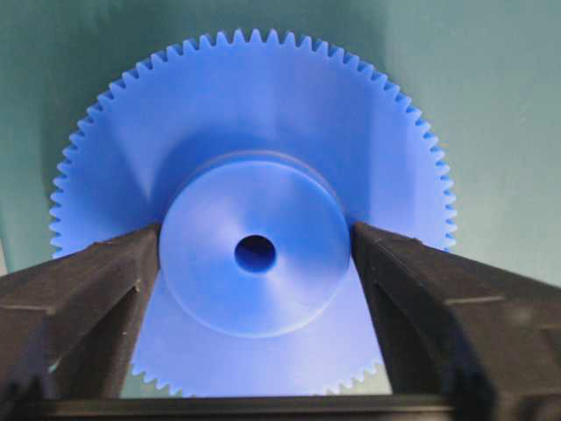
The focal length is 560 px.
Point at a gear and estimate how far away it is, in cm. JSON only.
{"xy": [256, 145], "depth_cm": 15.5}
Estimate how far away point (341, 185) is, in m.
0.159
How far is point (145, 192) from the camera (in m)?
0.158
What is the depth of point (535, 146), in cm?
17.9
